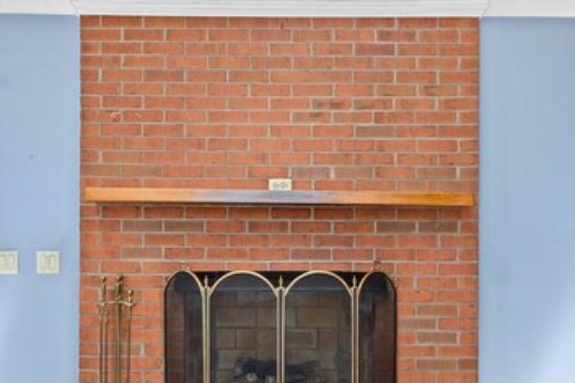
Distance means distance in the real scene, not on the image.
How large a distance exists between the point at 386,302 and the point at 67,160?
5.31 ft

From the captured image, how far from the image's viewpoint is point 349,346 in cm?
270

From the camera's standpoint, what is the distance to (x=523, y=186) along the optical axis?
303 cm

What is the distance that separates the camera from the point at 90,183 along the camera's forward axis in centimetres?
295

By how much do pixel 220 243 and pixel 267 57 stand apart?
2.91 ft

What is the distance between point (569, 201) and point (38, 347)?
2583mm

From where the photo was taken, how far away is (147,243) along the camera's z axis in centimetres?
292

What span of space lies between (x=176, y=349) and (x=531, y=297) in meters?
1.67

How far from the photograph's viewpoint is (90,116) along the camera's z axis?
298cm

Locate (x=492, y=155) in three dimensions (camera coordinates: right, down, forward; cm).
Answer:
(96, -16, 303)

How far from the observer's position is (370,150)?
299 cm

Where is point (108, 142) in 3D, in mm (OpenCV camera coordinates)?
(-830, -222, 2969)

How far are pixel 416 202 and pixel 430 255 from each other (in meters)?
0.34

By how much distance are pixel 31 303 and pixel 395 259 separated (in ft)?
5.59

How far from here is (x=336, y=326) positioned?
107 inches

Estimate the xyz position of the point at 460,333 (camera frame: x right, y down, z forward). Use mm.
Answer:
(802, 660, 2924)

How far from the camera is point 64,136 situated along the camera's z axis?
300 centimetres

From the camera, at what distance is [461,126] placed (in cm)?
302
